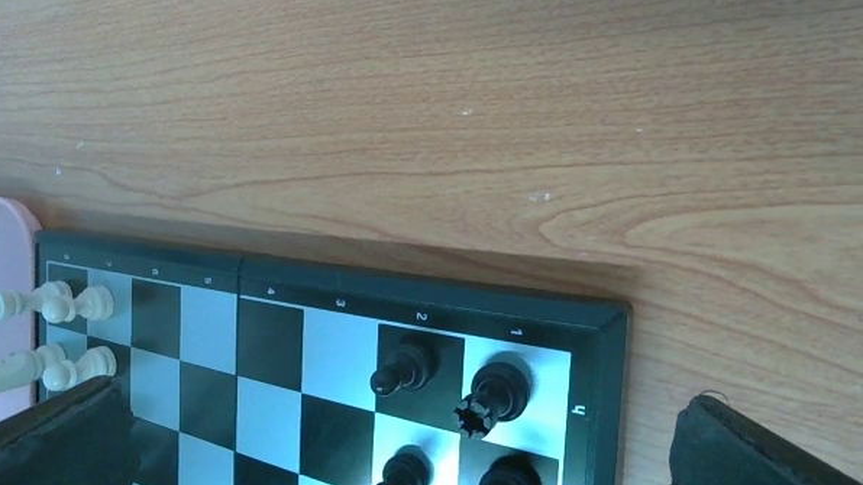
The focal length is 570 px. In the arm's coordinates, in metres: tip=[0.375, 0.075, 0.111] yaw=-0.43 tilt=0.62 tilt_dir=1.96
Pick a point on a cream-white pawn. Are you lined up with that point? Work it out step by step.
Cream-white pawn: at (99, 361)
Where the gripper would land if lowered straight down: (536, 323)
Gap right in the image ≈ -0.197 m
Gap up in the image ≈ -0.038 m
Image right, in the arm's axes = (cos(yaw), sin(yaw)) = (cos(-0.43), sin(-0.43)) = (0.909, -0.417)
Image up, in the arm's axes = (-sin(yaw), cos(yaw)) = (0.417, 0.909)
Move = gap right * image right + gap up * image up = -0.197 * (0.909, -0.417) + (-0.038) * (0.417, 0.909) = (-0.195, 0.048) m
New position = tip + move = (0.375, 0.075) + (-0.195, 0.048) = (0.180, 0.123) m
Distance to move = sqrt((-0.195)^2 + 0.048^2) = 0.201 m
Lined up (within 0.02 m)? 0.201 >= 0.02, so no
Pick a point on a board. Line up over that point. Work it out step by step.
Board: at (265, 436)
Where the gripper would land if lowered straight down: (536, 323)
Gap right in the image ≈ -0.105 m
Gap up in the image ≈ -0.056 m
Image right, in the arm's axes = (cos(yaw), sin(yaw)) = (cos(-0.43), sin(-0.43)) = (0.909, -0.417)
Image up, in the arm's axes = (-sin(yaw), cos(yaw)) = (0.417, 0.909)
Move = gap right * image right + gap up * image up = -0.105 * (0.909, -0.417) + (-0.056) * (0.417, 0.909) = (-0.119, -0.007) m
New position = tip + move = (0.375, 0.075) + (-0.119, -0.007) = (0.256, 0.068) m
Distance to move = sqrt((-0.119)^2 + (-0.007)^2) = 0.119 m
Lined up before the move (within 0.02 m)? 0.119 >= 0.02, so no
